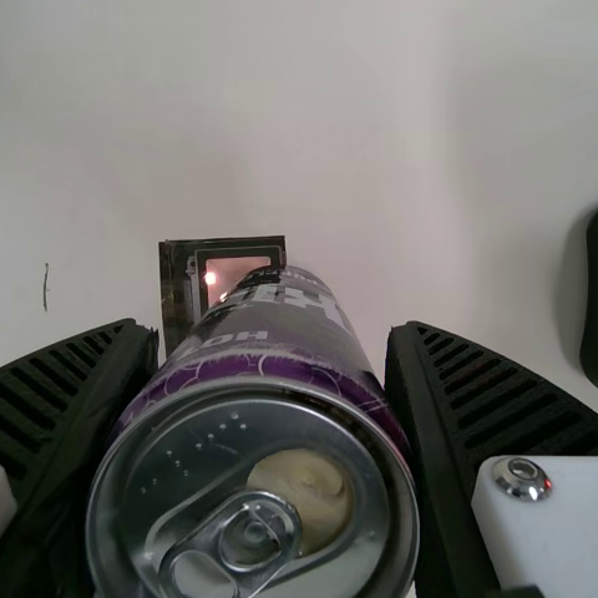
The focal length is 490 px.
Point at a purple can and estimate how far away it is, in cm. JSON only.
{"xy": [256, 430], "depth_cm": 8.3}
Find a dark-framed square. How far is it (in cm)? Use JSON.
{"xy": [233, 268], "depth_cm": 22.7}
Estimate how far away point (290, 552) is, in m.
0.082
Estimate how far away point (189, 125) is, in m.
0.220
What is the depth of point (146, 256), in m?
0.227
